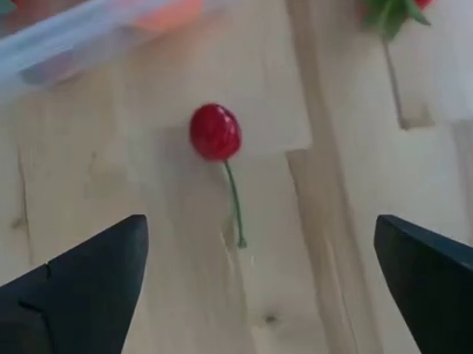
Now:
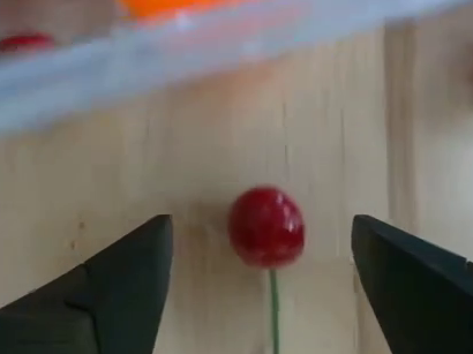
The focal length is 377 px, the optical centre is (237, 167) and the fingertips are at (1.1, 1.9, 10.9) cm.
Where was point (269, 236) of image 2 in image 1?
[217, 138]
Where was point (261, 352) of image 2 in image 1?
[230, 223]
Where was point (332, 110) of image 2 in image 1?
[256, 52]
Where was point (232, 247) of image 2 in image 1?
[194, 150]
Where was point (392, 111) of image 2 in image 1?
[299, 47]
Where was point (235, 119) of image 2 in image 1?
[188, 68]
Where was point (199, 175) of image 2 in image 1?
[167, 110]
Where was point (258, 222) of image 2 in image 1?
[208, 130]
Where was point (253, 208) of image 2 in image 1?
[203, 120]
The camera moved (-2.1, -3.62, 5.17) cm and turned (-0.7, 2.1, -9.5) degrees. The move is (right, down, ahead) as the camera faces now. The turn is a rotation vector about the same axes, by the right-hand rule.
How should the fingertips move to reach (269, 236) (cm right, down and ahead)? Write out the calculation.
Match in image 1: (217, 138)
Lens distortion: small
Without the rotation = (217, 138) rotated by (0.7, -2.1, 9.5) degrees = (209, 129)
Parallax in y = 129 − 236 = -107 px
Pixels from centre = 129 − 167 = -38 px
Depth = (focal length × move down − pixels from centre × move ahead) ÷ parallax = (377 × (-3.62) − (-38) × 5.17) ÷ (-107) = (-1364.74 − (-196.46)) ÷ (-107) = -1168.28 ÷ (-107) = 10.9 cm
Right of the camera = (x − centre x) × depth ÷ focal length = (269 − 237) × 10.9 ÷ 377 = 0.9 cm
Down from the camera = (y − centre y) × depth ÷ focal length = (236 − 167) × 10.9 ÷ 377 = 2.0 cm
Offset = (right, down, depth) − fingertips = (0.9, 2.0, 10.9) − (1.1, 1.9, 10.9) = (-0.2, 0.1, 0.0) cm
Between the fingers? yes
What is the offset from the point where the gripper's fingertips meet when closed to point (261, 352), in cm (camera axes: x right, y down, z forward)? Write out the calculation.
Match in image 1: (230, 223)
Lens distortion: small
Without the rotation = (230, 223) rotated by (0.7, -2.1, 9.5) degrees = (207, 215)
Parallax in y = 215 − 352 = -137 px
Pixels from centre = 215 − 167 = 48 px
Depth = (focal length × move down − pixels from centre × move ahead) ÷ parallax = (377 × (-3.62) − 48 × 5.17) ÷ (-137) = (-1364.74 − 248.16) ÷ (-137) = -1612.9 ÷ (-137) = 11.8 cm
Right of the camera = (x − centre x) × depth ÷ focal length = (261 − 237) × 11.8 ÷ 377 = 0.8 cm
Down from the camera = (y − centre y) × depth ÷ focal length = (352 − 167) × 11.8 ÷ 377 = 5.8 cm
Offset = (right, down, depth) − fingertips = (0.8, 5.8, 11.8) − (1.1, 1.9, 10.9) = (-0.3, 3.9, 0.9) cm
Between the fingers? no
